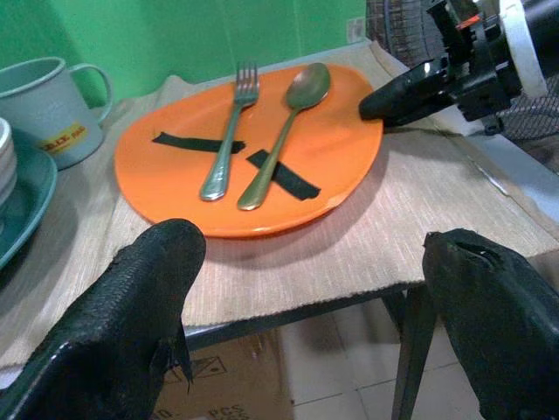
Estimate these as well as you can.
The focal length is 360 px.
[request] Please report the distance between the lens and the plate near x=350, y=149.
(A) 7 inches
(B) 10 inches
[reply] (B) 10 inches
[request] what is distance between point x=485, y=44 and the plate near x=350, y=149
(A) 4 inches
(B) 7 inches
(C) 11 inches
[reply] (A) 4 inches
[request] Please report the distance between the lens and point x=470, y=340.
(A) 11 inches
(B) 2 inches
(C) 3 inches
(D) 6 inches
[reply] (C) 3 inches
[request] What's the z-distance of point x=379, y=220 from the camera?
(A) 6 inches
(B) 9 inches
(C) 13 inches
(D) 20 inches
[reply] (B) 9 inches
[request] Point x=210, y=291 to point x=379, y=220, how far?
(A) 3 inches
(B) 4 inches
[reply] (B) 4 inches
[request] Tell me the distance between the camera and point x=376, y=147.
(A) 10 inches
(B) 15 inches
(C) 24 inches
[reply] (A) 10 inches
[request] distance camera point x=210, y=291
(A) 14 inches
(B) 8 inches
[reply] (B) 8 inches
